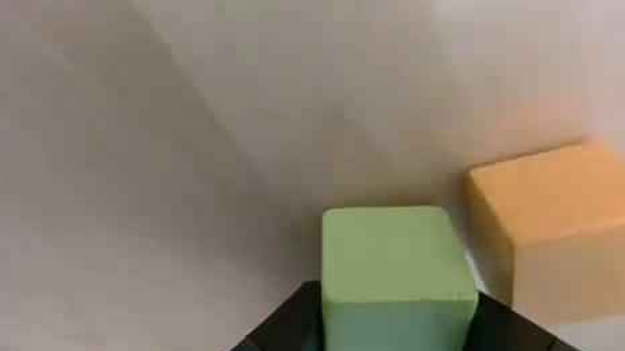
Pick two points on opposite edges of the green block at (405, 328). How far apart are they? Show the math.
Real size ≈ 2.9 cm
Endpoints: (325, 331), (469, 327)
Size in the image = sqrt((469 - 325)^2 + (331 - 327)^2) = 144 px
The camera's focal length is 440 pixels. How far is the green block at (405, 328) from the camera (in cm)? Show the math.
Depth = focal length * real size / size in the image = 440 * 2.9 / 144 = 8.9 cm
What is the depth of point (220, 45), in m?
0.083
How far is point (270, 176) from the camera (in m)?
0.101
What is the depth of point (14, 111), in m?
0.088
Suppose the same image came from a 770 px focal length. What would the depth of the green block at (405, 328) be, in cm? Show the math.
Depth = focal length * real size / size in the image = 770 * 2.9 / 144 = 15.5 cm
